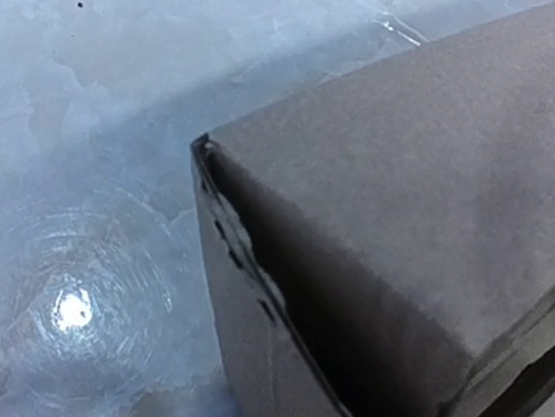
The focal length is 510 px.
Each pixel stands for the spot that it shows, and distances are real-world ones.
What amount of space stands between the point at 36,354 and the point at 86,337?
16mm

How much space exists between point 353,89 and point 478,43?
31 mm

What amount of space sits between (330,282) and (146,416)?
10.0cm

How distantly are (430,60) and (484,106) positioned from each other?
0.60 inches

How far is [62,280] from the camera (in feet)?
0.461

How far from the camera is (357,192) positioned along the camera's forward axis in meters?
0.062

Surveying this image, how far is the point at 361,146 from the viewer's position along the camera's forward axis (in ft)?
0.224

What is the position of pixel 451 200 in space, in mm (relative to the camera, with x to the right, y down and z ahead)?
(21, -1, 59)

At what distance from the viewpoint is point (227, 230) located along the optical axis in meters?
0.070

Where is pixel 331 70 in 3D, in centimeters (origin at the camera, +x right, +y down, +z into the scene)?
(2.0, -5.2, 18.6)

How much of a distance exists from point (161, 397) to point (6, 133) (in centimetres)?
9.8

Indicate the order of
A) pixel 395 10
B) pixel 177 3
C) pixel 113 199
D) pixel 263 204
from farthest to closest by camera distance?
pixel 395 10, pixel 177 3, pixel 113 199, pixel 263 204

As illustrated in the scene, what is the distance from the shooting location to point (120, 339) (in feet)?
0.457

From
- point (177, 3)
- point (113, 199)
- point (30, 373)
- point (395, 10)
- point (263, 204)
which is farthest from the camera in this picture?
point (395, 10)

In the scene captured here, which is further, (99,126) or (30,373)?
(99,126)

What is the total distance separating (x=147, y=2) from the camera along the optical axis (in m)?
0.178

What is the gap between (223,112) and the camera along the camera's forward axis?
6.70 inches

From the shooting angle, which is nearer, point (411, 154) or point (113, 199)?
point (411, 154)

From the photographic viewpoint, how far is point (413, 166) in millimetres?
65

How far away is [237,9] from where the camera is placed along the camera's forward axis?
0.610ft

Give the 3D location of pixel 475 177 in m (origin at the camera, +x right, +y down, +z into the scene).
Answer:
(0.026, -0.004, 0.062)

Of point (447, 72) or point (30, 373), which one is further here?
point (30, 373)

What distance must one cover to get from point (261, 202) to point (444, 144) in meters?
0.027
